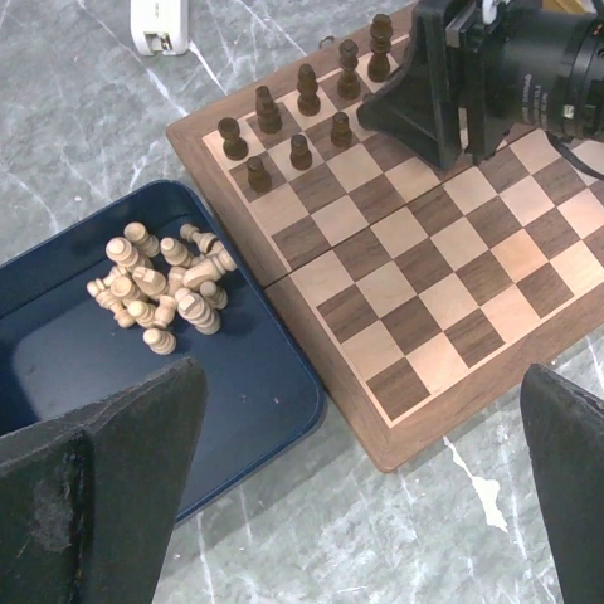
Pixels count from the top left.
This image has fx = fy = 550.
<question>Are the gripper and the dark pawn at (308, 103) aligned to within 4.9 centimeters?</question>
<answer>No.</answer>
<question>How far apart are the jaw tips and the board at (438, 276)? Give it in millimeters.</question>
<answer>230 millimeters away.</answer>
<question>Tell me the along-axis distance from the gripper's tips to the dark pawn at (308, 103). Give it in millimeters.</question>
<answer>278 millimeters more.</answer>
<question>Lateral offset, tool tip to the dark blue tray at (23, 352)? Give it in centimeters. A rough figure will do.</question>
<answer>For the dark blue tray at (23, 352): 24 centimeters left.</answer>
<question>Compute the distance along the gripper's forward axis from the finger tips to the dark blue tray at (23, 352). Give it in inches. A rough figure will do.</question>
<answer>5 inches from the fingertips.</answer>
